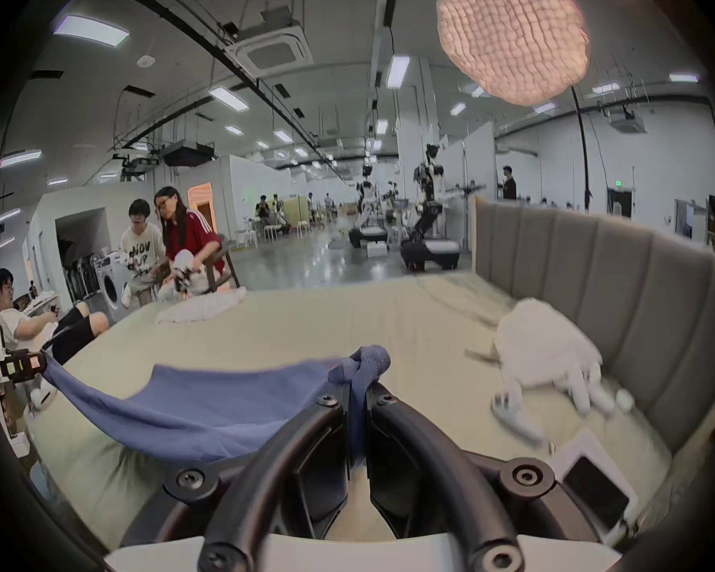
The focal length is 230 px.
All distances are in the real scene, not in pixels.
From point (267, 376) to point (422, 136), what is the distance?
6.295 meters

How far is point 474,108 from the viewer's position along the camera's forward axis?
5.393m

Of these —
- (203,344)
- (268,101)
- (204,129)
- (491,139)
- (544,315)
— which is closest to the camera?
(544,315)

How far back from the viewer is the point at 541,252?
545mm

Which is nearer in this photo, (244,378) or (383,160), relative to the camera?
(244,378)

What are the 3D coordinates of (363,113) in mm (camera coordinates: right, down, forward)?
(172, -5724, 6243)

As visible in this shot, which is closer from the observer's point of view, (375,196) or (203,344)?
(203,344)

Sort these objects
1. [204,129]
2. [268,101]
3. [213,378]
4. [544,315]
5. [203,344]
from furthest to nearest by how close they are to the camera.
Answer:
1. [204,129]
2. [268,101]
3. [203,344]
4. [213,378]
5. [544,315]

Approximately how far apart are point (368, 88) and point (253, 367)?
296.73 inches

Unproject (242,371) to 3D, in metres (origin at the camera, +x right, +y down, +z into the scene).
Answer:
(-0.290, 0.214, 0.503)

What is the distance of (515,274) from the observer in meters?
0.694

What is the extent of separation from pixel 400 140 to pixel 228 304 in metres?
5.896

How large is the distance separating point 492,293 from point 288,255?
4.174 m

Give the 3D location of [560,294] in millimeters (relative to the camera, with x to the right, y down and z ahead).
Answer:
(567, 24, 474)

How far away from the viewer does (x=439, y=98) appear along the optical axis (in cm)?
510.5

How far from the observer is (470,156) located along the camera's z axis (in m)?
2.562

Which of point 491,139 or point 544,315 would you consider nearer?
point 544,315

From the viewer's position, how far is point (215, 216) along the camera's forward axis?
6209mm

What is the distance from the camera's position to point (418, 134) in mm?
4922

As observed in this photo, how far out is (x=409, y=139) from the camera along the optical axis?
5.019 meters

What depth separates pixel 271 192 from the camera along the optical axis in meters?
7.100

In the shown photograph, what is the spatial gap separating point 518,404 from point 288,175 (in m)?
8.639

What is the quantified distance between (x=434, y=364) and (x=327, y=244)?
15.380 ft
